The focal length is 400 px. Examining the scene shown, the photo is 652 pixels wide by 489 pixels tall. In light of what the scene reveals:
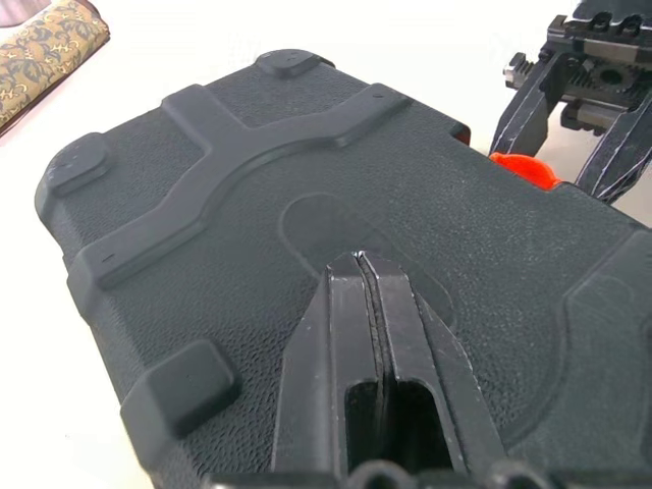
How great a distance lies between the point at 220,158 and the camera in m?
0.14

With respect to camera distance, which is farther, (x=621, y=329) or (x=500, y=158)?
(x=500, y=158)

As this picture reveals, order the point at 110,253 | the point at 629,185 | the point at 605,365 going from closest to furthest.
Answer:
the point at 605,365
the point at 110,253
the point at 629,185

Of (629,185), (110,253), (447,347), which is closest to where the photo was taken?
(447,347)

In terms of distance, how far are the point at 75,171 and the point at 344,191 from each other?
0.321 ft

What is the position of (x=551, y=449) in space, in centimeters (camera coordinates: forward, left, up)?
(8.3, -4.7, -4.3)

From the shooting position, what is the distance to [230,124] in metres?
0.15

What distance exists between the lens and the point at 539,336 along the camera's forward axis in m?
0.10

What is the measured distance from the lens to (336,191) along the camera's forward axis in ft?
0.42

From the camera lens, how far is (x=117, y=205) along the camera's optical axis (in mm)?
135

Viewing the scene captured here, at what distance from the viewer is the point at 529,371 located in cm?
9.2

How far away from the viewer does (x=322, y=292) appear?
7.8 centimetres

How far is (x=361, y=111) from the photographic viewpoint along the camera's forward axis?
0.482 feet

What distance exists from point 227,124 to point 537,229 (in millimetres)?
112

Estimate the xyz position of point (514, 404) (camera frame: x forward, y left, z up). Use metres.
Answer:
(0.089, -0.042, -0.035)

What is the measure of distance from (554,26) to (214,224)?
15.6 cm

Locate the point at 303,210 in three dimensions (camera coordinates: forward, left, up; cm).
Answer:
(12.5, 0.7, 1.1)

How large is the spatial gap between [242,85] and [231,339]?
11.7 centimetres

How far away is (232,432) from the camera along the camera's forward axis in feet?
0.28

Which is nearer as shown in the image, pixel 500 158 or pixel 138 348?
pixel 138 348

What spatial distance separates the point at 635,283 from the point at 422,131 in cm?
7.9

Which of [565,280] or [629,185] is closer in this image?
[565,280]

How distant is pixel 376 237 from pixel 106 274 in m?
0.08
